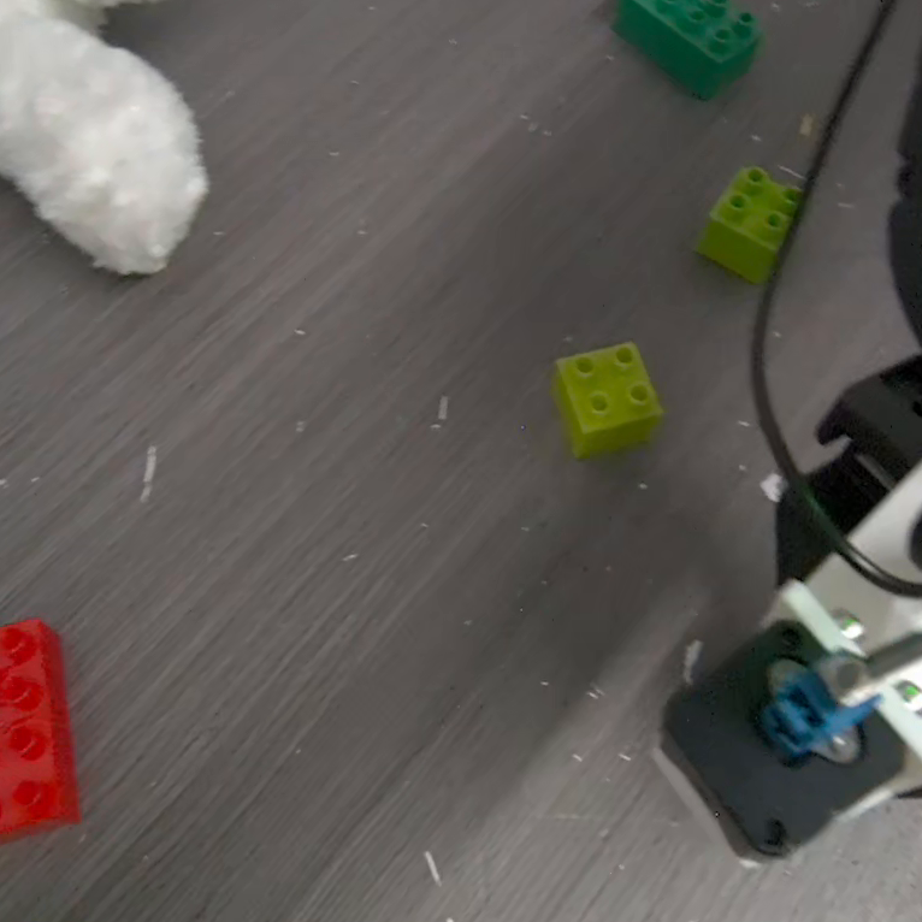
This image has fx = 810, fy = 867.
Toward the small lime brick at x=607, y=395: must the red lego brick at x=5, y=666 shift left or right in the frame? right
Compared with 2 centimetres, is the small lime brick at x=607, y=395 wider? Yes or no? yes
which way does the small lime brick at x=607, y=395 move in the image to get to the red lego brick at x=5, y=666, up or down? down
